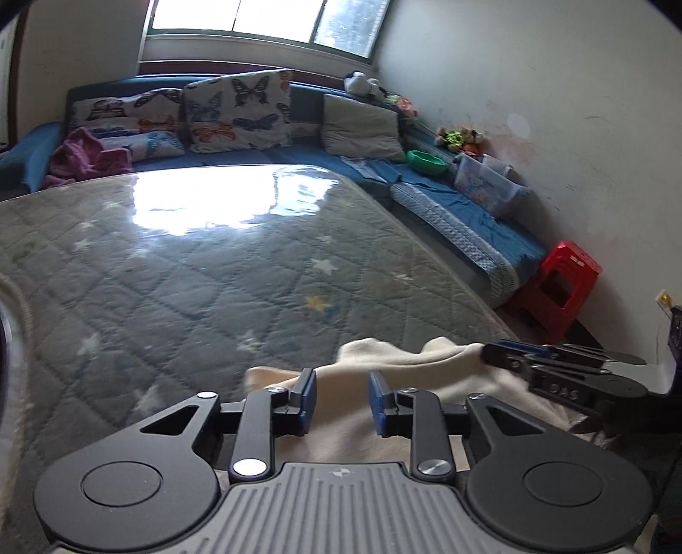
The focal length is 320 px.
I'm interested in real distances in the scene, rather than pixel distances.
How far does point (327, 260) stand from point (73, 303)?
0.260 m

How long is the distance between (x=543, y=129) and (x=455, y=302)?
183.7cm

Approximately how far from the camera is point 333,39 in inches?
82.29

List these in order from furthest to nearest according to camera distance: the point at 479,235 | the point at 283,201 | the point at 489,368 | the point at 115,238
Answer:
the point at 479,235 → the point at 283,201 → the point at 115,238 → the point at 489,368

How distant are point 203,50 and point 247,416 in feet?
8.426

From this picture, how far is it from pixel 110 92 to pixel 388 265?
1708 millimetres

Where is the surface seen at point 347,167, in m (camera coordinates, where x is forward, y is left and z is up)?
(1.609, -0.028, 0.704)

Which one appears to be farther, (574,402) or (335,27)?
(335,27)

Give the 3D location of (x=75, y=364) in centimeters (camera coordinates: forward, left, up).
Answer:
(16.3, 19.2, -4.8)

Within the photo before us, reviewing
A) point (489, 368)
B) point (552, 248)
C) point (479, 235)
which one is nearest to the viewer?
point (489, 368)

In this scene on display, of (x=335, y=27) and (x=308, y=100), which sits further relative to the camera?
(x=335, y=27)

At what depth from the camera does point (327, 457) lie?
151 mm

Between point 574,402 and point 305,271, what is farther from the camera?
point 305,271

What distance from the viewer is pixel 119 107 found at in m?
1.026

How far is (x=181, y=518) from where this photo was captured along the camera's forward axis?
0.138 feet

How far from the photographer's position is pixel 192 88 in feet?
3.995

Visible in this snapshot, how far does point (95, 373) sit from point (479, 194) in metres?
1.930

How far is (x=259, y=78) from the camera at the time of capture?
1.370 metres

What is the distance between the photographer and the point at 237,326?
0.790 ft

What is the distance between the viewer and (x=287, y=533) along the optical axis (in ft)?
0.145

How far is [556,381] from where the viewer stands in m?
0.164

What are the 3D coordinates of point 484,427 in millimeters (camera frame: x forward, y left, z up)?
(74, -38, -35)

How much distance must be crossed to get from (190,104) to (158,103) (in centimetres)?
17.4
